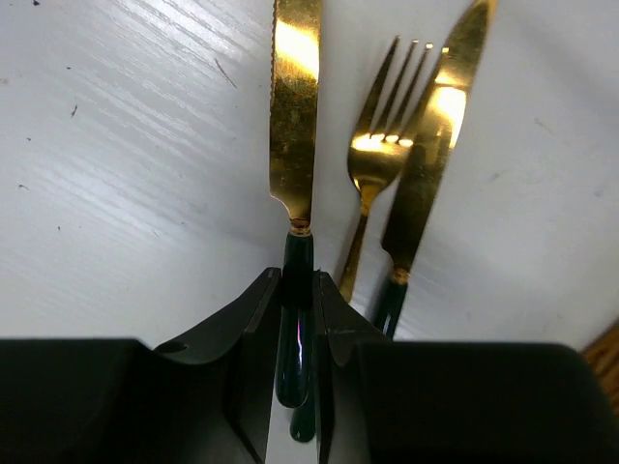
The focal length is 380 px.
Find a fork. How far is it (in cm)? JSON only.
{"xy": [379, 150], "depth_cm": 14.8}
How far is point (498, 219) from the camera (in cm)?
16.6
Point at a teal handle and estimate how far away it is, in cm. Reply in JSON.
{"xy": [293, 366], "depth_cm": 15.6}
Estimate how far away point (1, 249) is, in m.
0.152
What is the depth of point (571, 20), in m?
0.138
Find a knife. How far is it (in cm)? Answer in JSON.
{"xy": [432, 132], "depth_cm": 14.8}
